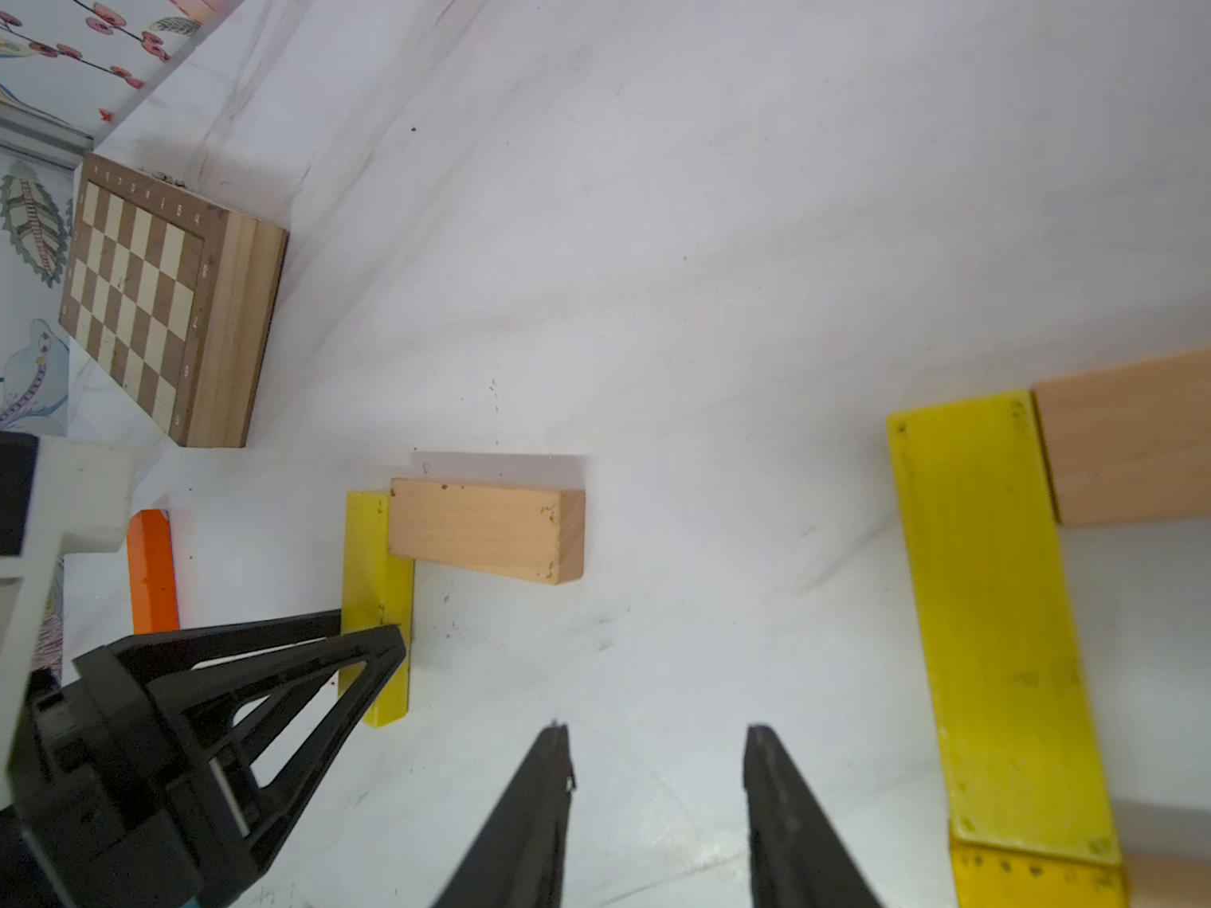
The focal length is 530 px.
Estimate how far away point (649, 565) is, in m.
0.172
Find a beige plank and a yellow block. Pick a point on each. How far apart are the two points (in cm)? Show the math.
Beige plank: pixel (1208, 449), depth ≈ 9.8 cm
Yellow block: pixel (379, 575), depth ≈ 21.5 cm
Gap in the image plane ≈ 21.7 cm
Depth gap = 21.5 − 9.8 = 11.7 cm
Distance = √(gap in the image plane² + depth gap²) = √(21.7² + 11.7²) = 24.7 cm
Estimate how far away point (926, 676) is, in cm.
13.2
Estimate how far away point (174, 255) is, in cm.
29.0
